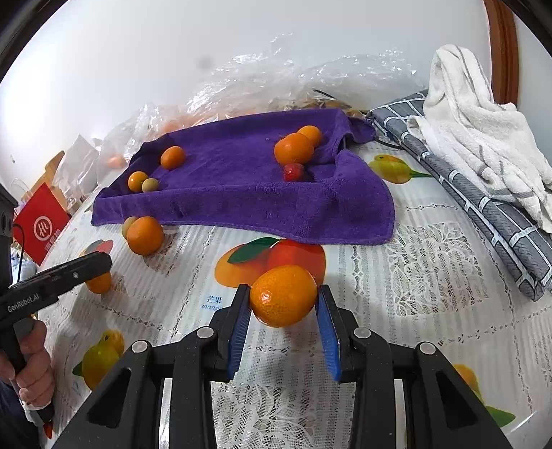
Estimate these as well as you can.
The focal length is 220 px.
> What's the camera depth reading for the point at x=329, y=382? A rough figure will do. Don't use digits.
Ninety-four millimetres.
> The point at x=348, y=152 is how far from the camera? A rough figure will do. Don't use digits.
One hundred eighty millimetres.
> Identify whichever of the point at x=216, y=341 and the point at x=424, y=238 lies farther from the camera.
The point at x=424, y=238.
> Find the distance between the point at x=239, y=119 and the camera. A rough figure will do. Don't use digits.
Three hundred thirty-five millimetres.
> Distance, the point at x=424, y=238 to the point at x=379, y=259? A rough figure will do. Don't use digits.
Forty-six millimetres.
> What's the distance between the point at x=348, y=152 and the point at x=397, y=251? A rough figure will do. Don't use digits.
Ninety-three millimetres.
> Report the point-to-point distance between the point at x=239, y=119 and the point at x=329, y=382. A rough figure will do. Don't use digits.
Three hundred sixty-four millimetres.
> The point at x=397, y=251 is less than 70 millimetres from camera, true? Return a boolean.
False
